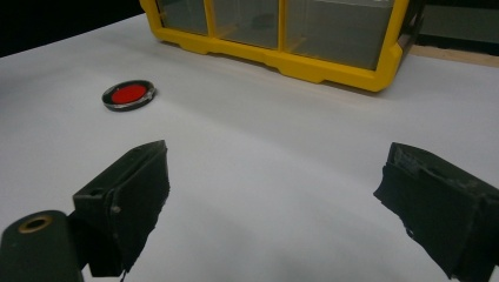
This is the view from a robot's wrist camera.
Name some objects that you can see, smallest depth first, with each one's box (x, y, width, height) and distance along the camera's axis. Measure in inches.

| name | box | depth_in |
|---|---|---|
| yellow storage box | [140, 0, 284, 92] | 10.6 |
| red and black disc | [102, 80, 53, 32] | 12.0 |

